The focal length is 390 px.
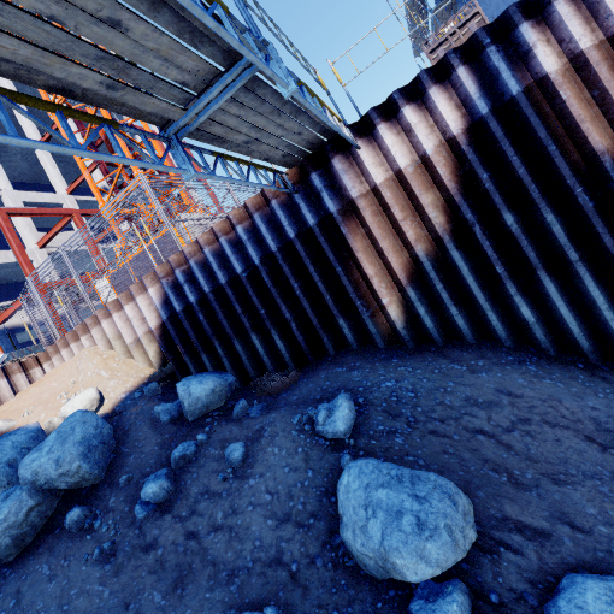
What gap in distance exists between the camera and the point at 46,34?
2401 millimetres

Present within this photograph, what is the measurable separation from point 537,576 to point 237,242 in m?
7.14

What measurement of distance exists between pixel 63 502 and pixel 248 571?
13.0 ft

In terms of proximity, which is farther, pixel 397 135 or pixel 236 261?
pixel 236 261

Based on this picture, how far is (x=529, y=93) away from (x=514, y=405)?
4.92 m

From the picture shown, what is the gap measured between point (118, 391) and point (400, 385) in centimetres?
656

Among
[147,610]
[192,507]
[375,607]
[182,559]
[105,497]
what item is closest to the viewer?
[375,607]

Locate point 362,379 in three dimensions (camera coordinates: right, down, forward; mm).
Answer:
(967, 1268, 7010)

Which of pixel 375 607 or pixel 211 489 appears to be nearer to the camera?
pixel 375 607

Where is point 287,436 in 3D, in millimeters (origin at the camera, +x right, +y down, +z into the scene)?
(-328, 1977, 6065)

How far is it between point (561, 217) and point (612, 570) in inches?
190

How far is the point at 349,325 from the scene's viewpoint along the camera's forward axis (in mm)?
8031

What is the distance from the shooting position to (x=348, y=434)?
18.7 feet

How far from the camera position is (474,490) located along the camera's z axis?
4818 mm

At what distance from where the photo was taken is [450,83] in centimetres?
661

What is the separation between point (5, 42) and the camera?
7.48ft

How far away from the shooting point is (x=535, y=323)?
22.7 ft

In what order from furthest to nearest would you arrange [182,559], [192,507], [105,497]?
1. [105,497]
2. [192,507]
3. [182,559]

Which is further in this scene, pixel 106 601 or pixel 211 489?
pixel 211 489

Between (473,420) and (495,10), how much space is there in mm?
22594

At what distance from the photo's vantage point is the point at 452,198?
6901 mm

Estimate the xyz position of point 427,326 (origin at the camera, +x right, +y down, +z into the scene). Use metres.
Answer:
(2.26, 0.35, 7.49)

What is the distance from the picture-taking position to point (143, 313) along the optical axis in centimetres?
966
